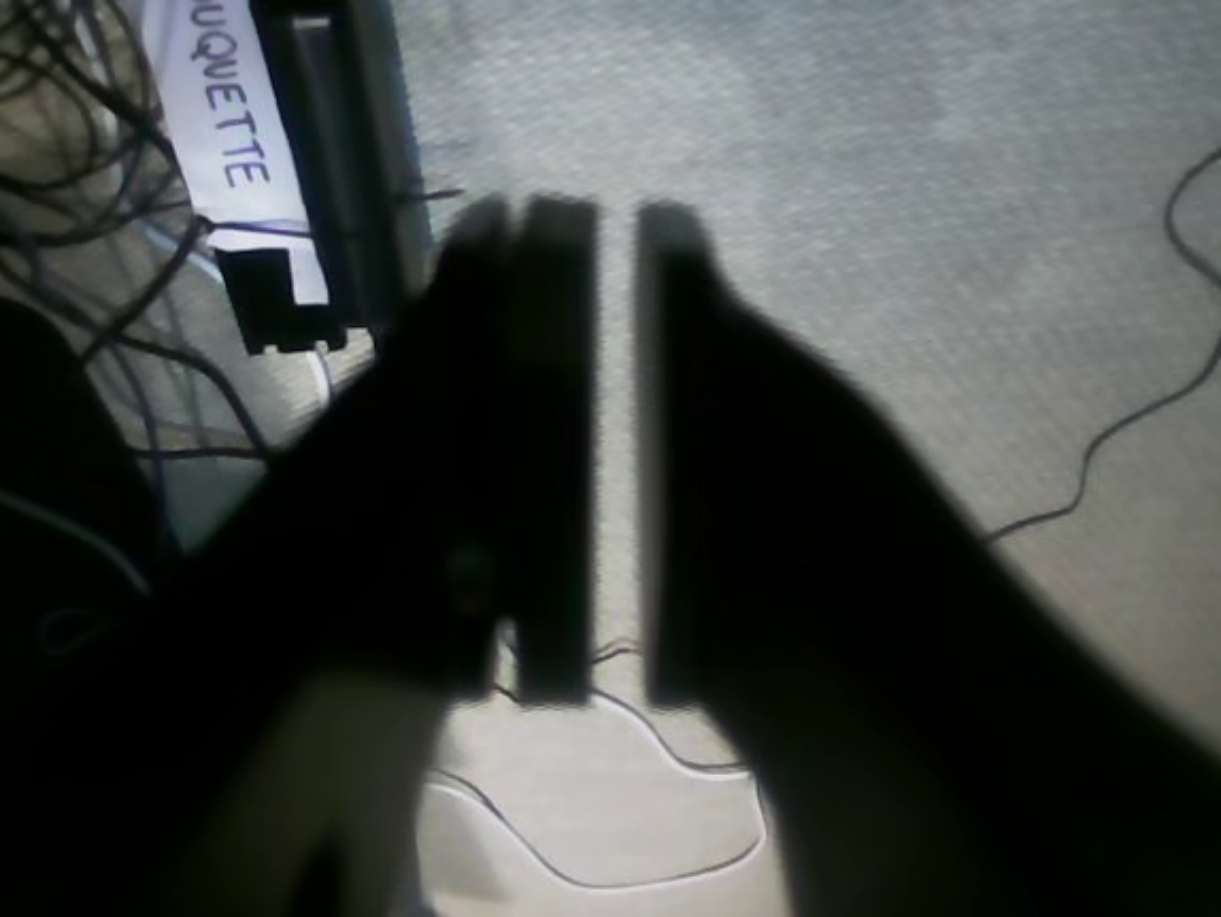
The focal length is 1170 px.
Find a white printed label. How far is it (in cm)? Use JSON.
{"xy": [218, 105], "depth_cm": 58.0}
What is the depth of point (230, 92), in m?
0.577
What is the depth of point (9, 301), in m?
0.692
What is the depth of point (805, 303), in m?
0.714
